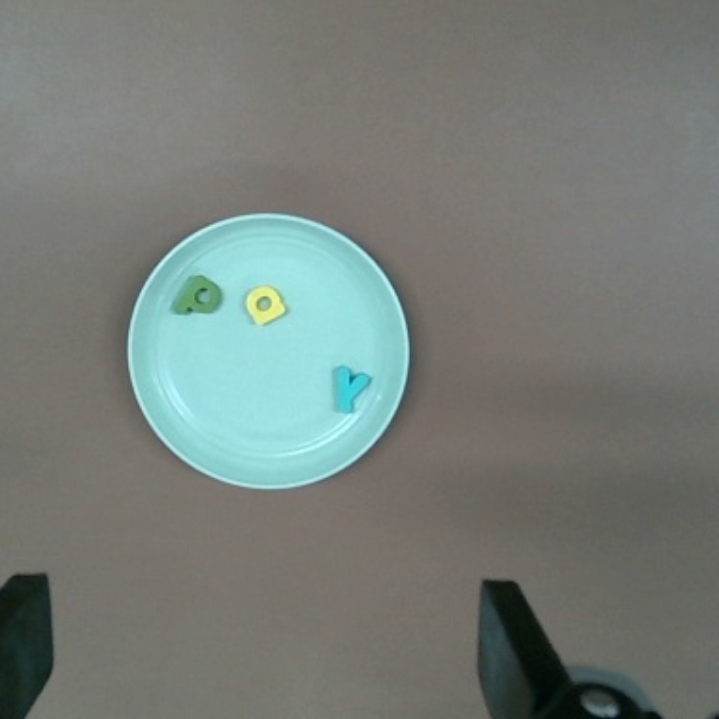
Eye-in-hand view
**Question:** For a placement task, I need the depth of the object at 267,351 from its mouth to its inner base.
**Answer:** 2.1cm

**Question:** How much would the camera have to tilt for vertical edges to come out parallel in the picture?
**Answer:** 78°

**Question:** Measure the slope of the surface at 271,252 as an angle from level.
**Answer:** 8°

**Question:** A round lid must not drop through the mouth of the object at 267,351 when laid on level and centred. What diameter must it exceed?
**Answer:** 18.9cm

